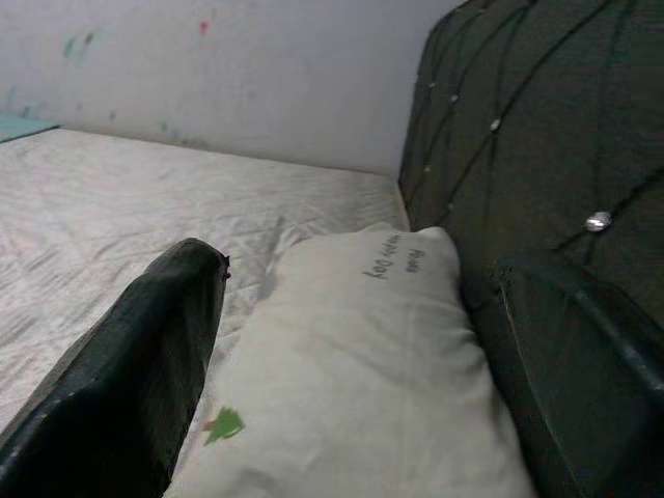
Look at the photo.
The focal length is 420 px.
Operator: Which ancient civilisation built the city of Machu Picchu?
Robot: The Inca civilisation
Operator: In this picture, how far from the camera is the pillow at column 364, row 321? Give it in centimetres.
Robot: 46.9cm
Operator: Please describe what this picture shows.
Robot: Between two dark gripper fingers, a pale pillow with handwriting on it rests on a quilted mattress beside a dark, tufted headboard, with a marked light-coloured wall behind.
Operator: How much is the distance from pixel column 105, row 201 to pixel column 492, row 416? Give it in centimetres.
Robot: 100.1cm
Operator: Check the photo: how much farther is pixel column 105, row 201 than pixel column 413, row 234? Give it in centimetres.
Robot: 33.4cm
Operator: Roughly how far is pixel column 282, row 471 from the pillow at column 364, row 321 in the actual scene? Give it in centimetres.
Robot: 18.0cm
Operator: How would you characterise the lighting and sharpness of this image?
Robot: The lighting is dim and the image is somewhat soft and grainy.
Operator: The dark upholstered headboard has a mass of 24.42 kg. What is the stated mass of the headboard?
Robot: 24.42 kg
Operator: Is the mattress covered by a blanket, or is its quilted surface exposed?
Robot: Its quilted surface is exposed
